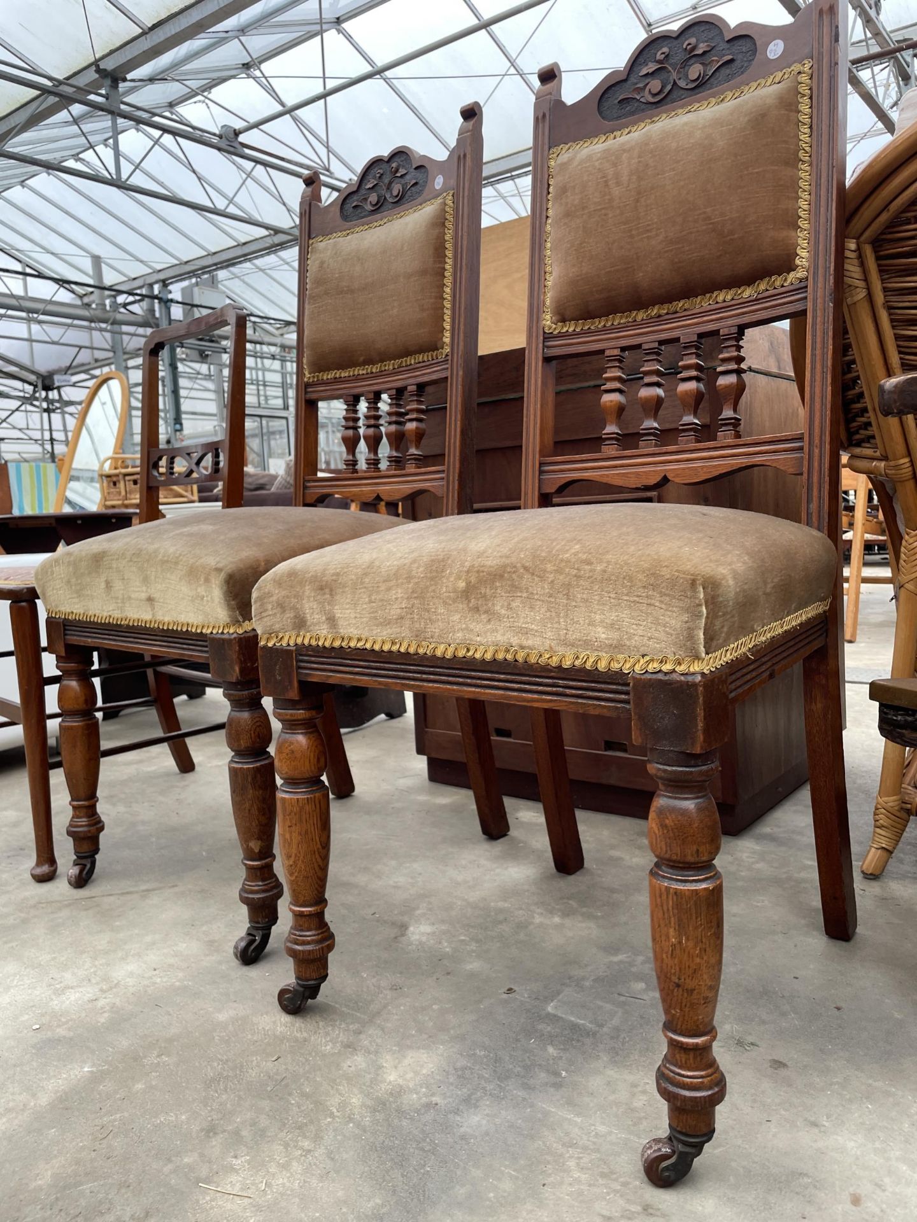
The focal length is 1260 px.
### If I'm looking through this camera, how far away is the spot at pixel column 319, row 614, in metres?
1.135 metres

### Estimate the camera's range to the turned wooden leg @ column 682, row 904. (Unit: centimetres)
96.4 centimetres

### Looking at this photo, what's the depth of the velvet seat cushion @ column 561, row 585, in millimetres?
986 millimetres

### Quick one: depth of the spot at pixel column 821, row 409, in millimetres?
1239 millimetres

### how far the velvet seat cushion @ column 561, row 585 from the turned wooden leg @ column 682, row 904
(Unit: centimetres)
26.2 centimetres

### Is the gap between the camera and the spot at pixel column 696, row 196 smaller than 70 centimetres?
nope

